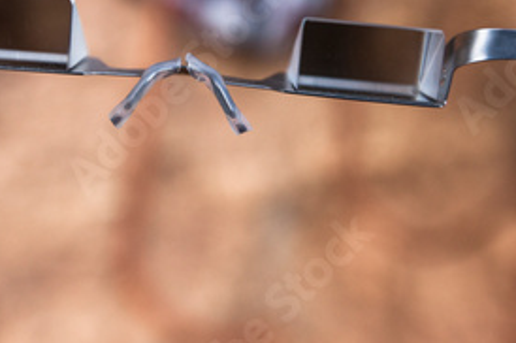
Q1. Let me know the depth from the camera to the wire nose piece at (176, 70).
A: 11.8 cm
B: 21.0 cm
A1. B: 21.0 cm

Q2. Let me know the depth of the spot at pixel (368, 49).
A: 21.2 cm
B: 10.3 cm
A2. A: 21.2 cm

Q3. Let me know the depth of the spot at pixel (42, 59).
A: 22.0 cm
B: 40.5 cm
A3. A: 22.0 cm

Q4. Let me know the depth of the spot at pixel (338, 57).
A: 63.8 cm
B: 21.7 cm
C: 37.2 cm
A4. B: 21.7 cm

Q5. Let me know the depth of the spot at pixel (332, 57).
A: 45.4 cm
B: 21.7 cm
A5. B: 21.7 cm

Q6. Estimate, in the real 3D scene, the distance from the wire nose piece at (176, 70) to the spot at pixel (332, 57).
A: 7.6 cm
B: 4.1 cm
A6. B: 4.1 cm

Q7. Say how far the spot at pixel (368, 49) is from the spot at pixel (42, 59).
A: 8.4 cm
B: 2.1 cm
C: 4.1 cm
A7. A: 8.4 cm

